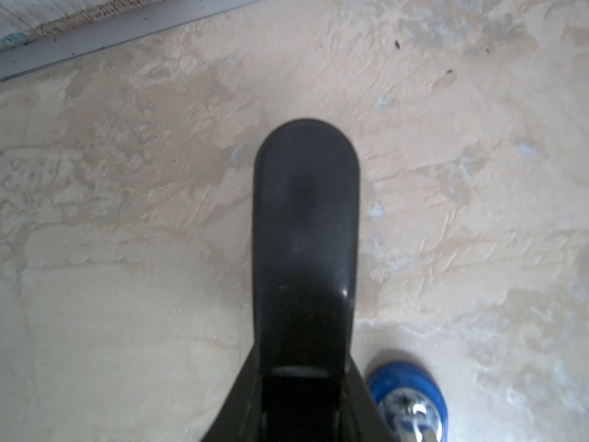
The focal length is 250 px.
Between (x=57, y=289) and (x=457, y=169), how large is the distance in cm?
24.0

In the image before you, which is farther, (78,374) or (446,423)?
(78,374)

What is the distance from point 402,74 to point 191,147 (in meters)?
0.124

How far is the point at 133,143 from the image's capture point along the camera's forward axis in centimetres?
15.2

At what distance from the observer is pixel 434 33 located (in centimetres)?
12.7

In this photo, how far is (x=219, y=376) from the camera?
138mm

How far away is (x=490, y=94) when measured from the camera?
0.122 meters

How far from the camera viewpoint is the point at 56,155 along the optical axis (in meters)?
0.160

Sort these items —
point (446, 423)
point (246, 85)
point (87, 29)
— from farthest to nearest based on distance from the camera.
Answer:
point (87, 29)
point (246, 85)
point (446, 423)

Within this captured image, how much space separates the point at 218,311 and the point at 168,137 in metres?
0.100

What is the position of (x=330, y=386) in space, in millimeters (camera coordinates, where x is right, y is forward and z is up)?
(9, 67, -41)

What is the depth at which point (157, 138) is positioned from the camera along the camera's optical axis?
0.149m

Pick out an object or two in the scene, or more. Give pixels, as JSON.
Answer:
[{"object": "stapler lid", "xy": [304, 214]}]

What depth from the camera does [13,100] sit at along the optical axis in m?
0.168

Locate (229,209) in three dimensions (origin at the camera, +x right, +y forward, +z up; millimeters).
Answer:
(-37, 141, 7)

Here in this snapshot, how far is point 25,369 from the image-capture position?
157mm

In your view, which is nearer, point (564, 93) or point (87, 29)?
point (564, 93)

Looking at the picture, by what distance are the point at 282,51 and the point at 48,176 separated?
167 millimetres
